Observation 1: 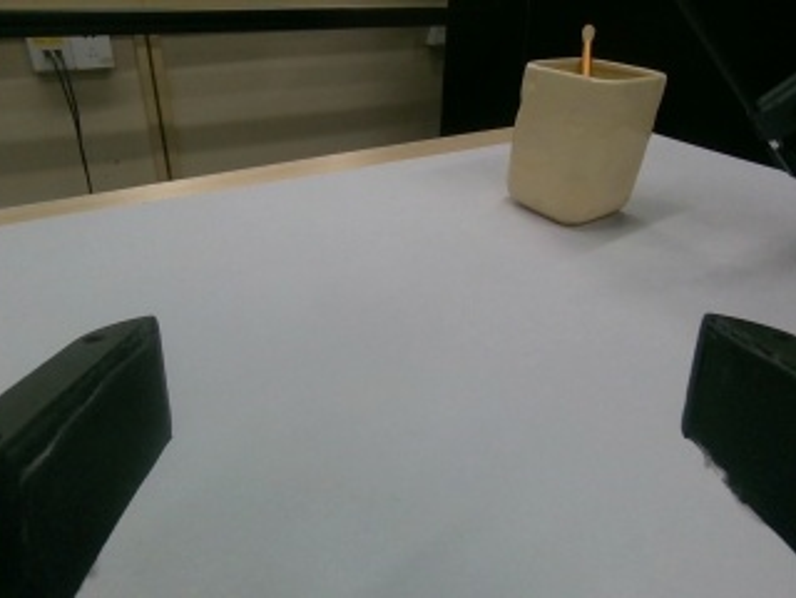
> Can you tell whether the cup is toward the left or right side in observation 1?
Right
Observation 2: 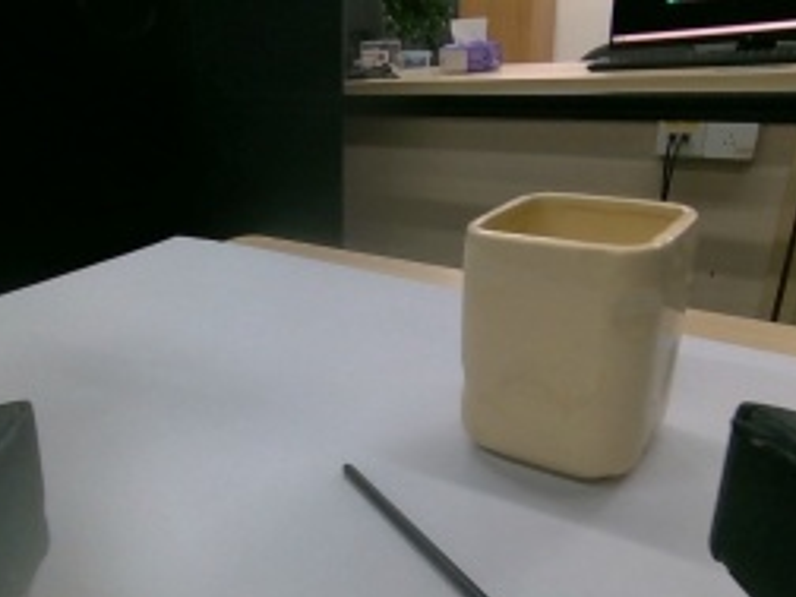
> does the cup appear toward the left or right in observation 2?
Right
